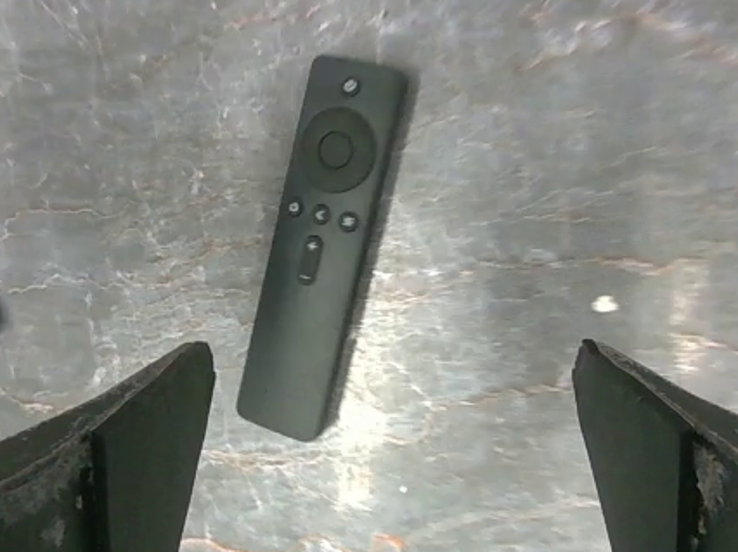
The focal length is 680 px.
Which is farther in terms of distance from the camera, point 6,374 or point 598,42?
point 6,374

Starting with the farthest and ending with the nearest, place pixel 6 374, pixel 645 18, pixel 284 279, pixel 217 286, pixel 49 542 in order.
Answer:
pixel 6 374 → pixel 217 286 → pixel 284 279 → pixel 645 18 → pixel 49 542

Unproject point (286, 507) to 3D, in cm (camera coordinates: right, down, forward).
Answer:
(-3.5, 10.0, 29.3)

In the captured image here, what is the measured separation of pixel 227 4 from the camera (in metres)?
0.282

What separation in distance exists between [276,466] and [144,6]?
0.675 feet

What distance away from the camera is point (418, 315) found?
268mm

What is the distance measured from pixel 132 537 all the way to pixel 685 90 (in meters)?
0.221

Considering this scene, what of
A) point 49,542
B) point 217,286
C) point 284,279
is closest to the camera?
point 49,542

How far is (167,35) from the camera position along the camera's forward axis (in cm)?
29.2

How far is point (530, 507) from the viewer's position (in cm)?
26.1

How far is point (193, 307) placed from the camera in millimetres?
299

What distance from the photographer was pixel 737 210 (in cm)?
23.0

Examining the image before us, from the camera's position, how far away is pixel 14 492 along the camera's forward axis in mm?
78

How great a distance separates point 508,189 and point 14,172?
0.228 metres

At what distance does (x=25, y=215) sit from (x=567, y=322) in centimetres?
24.9

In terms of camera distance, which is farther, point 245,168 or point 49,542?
point 245,168

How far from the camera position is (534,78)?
247 mm

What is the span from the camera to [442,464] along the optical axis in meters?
0.270

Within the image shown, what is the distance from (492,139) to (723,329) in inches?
4.26

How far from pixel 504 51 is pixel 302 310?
12.5cm

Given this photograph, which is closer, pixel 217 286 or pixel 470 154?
pixel 470 154

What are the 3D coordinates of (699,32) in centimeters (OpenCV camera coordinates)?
(11.5, -8.5, 22.9)

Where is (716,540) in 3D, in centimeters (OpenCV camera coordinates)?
(4.5, 3.4, 8.4)
